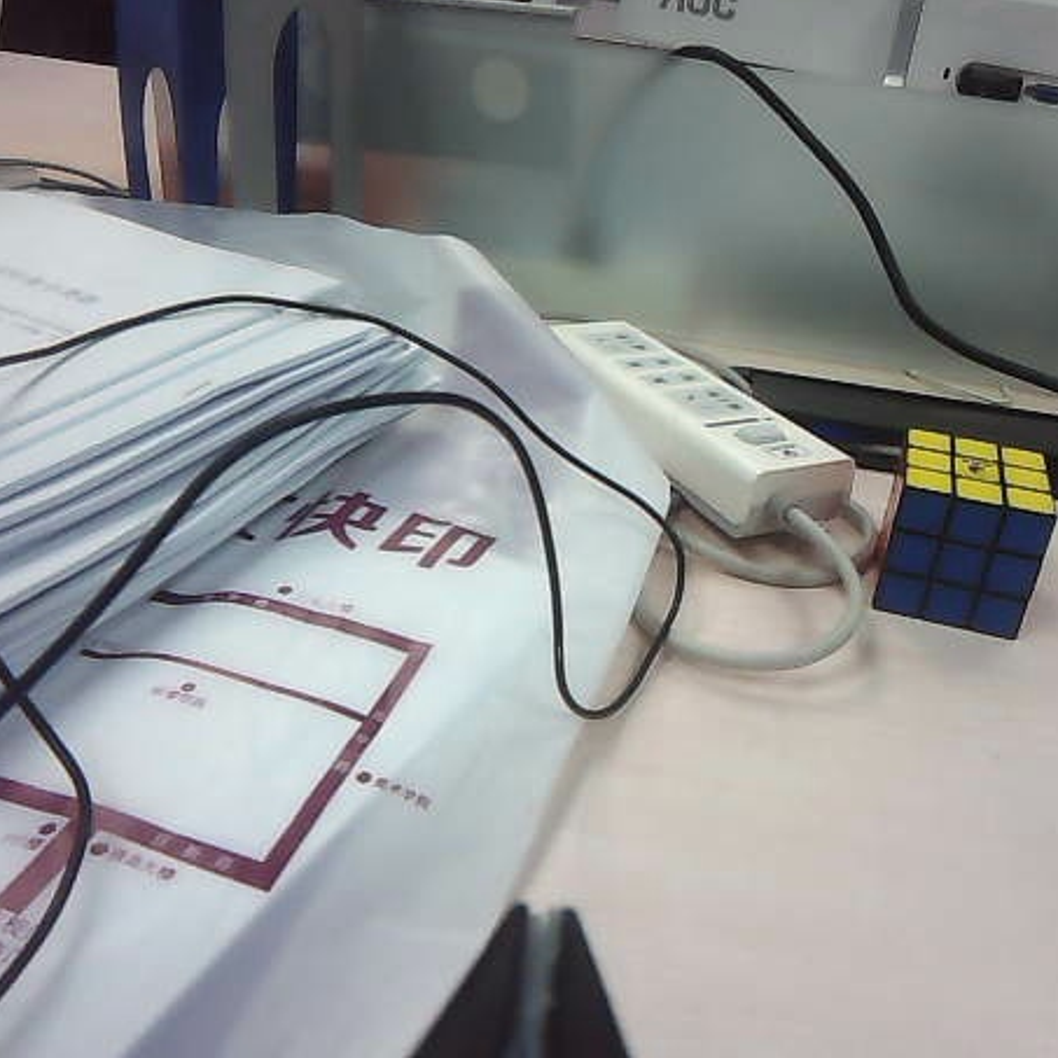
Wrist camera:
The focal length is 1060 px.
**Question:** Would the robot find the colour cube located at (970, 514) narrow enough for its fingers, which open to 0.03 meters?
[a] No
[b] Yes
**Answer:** [a] No

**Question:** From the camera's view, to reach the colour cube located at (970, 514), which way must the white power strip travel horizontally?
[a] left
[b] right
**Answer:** [b] right

